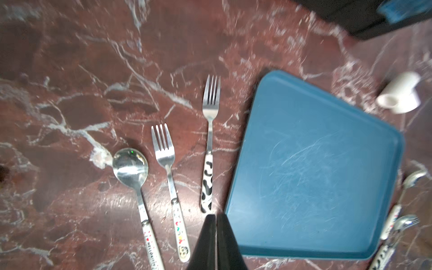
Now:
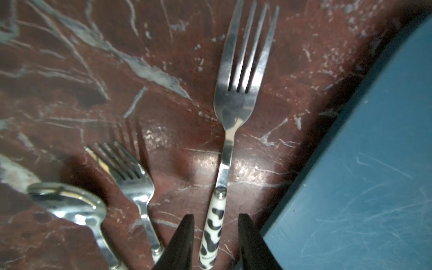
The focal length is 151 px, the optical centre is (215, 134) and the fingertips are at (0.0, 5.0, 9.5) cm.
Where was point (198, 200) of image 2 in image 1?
[197, 163]
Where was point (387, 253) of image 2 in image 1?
[303, 188]
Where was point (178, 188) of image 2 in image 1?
[187, 156]
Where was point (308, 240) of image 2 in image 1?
[260, 183]
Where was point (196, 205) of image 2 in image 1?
[196, 167]
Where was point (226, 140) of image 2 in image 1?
[209, 126]
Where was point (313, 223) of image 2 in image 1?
[258, 170]
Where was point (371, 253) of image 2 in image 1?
[295, 189]
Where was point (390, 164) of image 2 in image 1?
[278, 131]
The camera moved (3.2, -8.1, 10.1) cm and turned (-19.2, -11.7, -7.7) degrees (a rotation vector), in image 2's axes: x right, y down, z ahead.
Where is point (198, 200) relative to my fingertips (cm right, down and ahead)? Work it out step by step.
In image 1: (197, 163)
Lens distortion: small
With the camera's turn undone = (197, 163) rotated by (19.2, 11.7, 7.7) degrees = (228, 111)
Shift in y = 111 - 200 = -89 px
Pixels from centre = 111 - 134 = -23 px
Depth = (focal length · move down - pixels from centre · move ahead) / shift = (151 · (-8.1) - (-23) · 10.1) / (-89) = (-1223.1 - (-232.3)) / (-89) = -990.8 / (-89) = 11.1 cm
Right of the camera ≈ -1.2 cm
Down from the camera ≈ 4.5 cm
From the fingertips = (right, down, depth) - fingertips = (-1.2, 4.5, 11.1) - (0.0, 5.0, 9.5) = (-1.2, -0.5, 1.6) cm
Would the fingertips close on that exact spot? no
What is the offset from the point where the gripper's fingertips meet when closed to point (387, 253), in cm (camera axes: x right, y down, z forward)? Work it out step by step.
In image 1: (303, 188)
Lens distortion: small
With the camera's turn undone = (303, 188) rotated by (19.2, 11.7, 7.7) degrees = (335, 153)
Shift in y = 153 - 253 = -100 px
Pixels from centre = 153 - 134 = 19 px
Depth = (focal length · move down - pixels from centre · move ahead) / shift = (151 · (-8.1) - 19 · 10.1) / (-100) = (-1223.1 - 191.9) / (-100) = -1415 / (-100) = 14.2 cm
Right of the camera ≈ 16.2 cm
Down from the camera ≈ 10.5 cm
From the fingertips = (right, down, depth) - fingertips = (16.2, 10.5, 14.2) - (0.0, 5.0, 9.5) = (16.2, 5.5, 4.7) cm
Would the fingertips close on that exact spot? no
